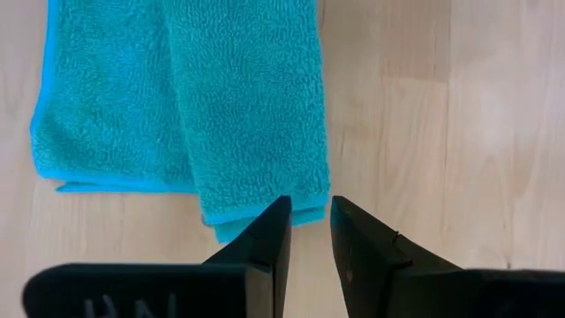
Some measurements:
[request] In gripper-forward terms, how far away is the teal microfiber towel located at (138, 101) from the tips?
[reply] approx. 0.060m
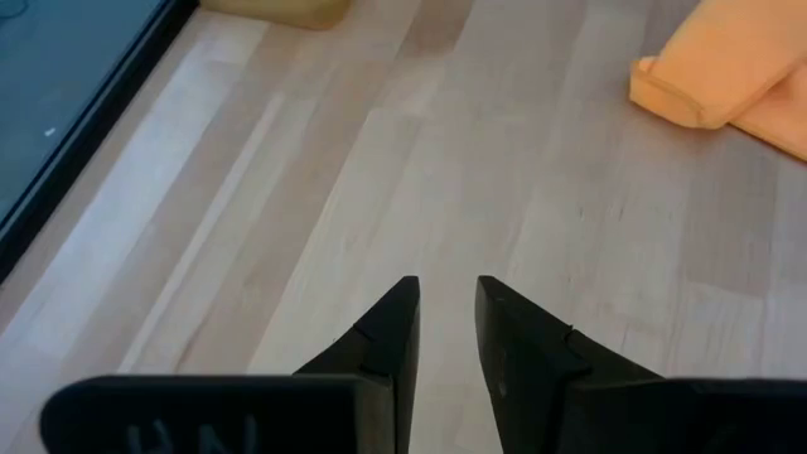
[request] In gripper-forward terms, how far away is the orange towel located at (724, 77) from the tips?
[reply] approx. 0.184m
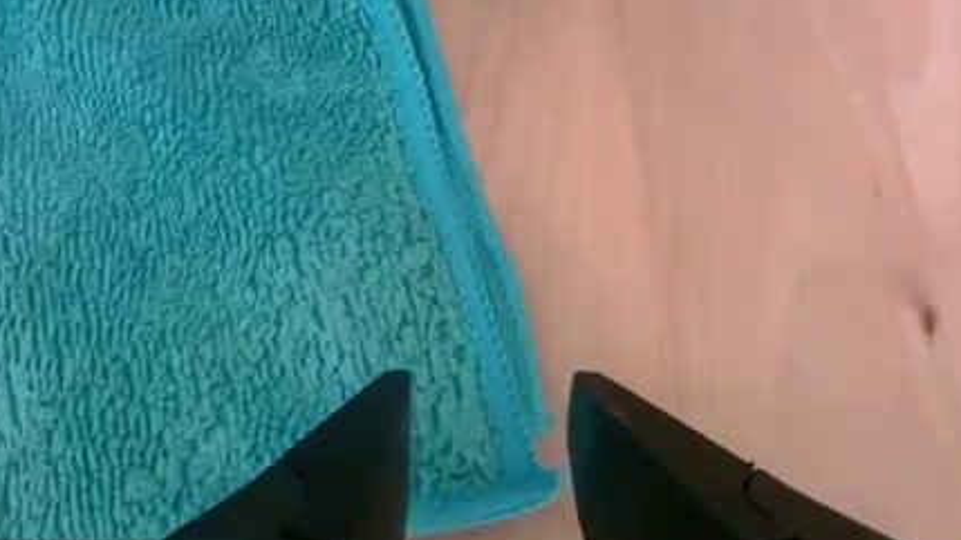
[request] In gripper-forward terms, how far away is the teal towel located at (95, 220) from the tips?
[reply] approx. 0.036m
